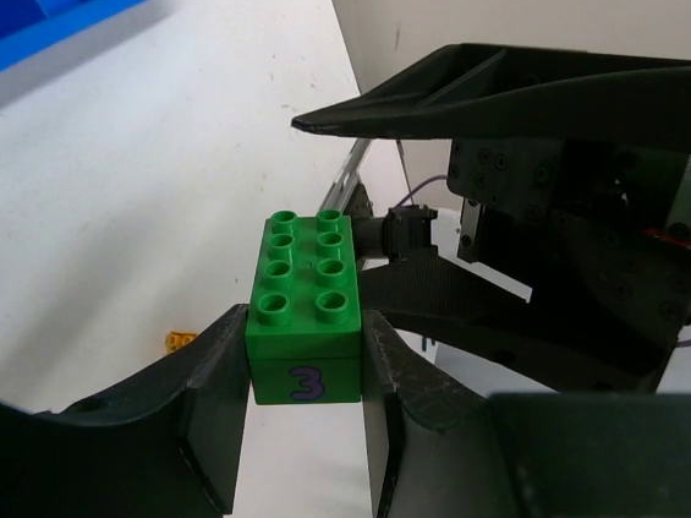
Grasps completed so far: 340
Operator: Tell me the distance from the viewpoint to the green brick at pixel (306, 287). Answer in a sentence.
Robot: The distance from the camera to the green brick at pixel (306, 287) is 140 millimetres.
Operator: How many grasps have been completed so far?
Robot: 340 grasps
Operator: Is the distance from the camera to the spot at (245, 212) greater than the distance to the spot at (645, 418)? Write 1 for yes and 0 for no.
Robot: 1
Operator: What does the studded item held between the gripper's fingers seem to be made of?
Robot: Hard plastic
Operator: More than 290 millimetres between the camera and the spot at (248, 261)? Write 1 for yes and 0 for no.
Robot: 1
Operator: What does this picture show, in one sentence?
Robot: A black robotic gripper holds a green toy brick marked with a purple 3 above a white surface, with another black gripper on the right.
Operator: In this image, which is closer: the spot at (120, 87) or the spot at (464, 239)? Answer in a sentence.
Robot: In the depth comparison of the spot at (120, 87) and the spot at (464, 239), the closer one is the spot at (464, 239).
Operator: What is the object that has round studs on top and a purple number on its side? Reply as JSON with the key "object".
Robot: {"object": "toy building brick"}
